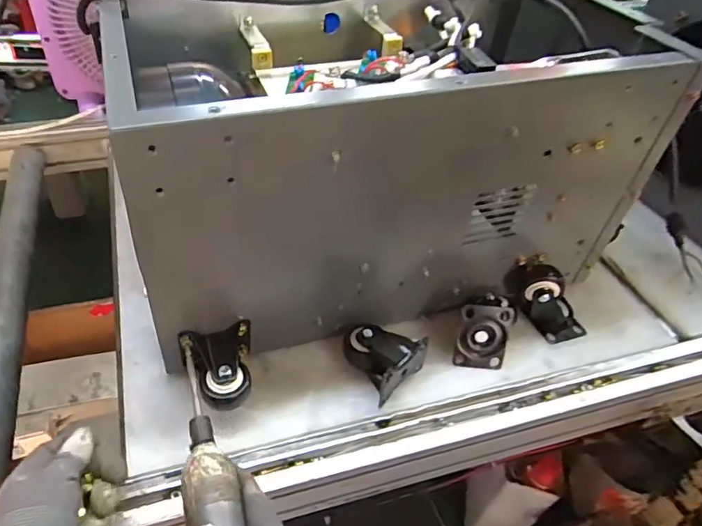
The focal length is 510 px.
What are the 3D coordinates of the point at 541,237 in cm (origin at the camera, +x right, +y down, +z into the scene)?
(20.7, -3.0, 60.1)

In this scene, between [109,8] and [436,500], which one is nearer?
[109,8]

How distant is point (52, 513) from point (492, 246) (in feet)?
1.592

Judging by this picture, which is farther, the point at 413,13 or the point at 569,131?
the point at 413,13

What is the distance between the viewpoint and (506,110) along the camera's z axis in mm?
440

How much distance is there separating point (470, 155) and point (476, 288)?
0.201m

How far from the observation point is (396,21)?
73.2 centimetres

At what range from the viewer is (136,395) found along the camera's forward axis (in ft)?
1.580

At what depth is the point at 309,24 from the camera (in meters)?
0.626

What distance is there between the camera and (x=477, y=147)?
46.8 cm

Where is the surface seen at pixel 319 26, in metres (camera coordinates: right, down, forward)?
(-0.042, -0.292, 0.626)

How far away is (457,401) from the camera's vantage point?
21.03 inches

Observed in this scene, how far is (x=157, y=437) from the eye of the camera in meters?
0.452

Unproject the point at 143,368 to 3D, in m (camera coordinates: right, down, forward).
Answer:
(-0.212, 0.107, 0.501)

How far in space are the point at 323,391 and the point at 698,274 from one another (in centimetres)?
51.0

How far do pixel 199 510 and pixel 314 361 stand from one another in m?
0.213

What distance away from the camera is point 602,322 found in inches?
25.04

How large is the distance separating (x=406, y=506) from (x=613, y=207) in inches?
35.15

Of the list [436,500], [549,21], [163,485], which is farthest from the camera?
[436,500]

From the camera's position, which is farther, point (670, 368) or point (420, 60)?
point (670, 368)

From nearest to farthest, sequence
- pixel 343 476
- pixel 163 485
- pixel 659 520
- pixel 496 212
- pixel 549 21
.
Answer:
pixel 163 485 < pixel 343 476 < pixel 496 212 < pixel 549 21 < pixel 659 520

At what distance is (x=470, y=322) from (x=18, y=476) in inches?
16.71

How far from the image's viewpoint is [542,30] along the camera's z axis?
2.218 feet
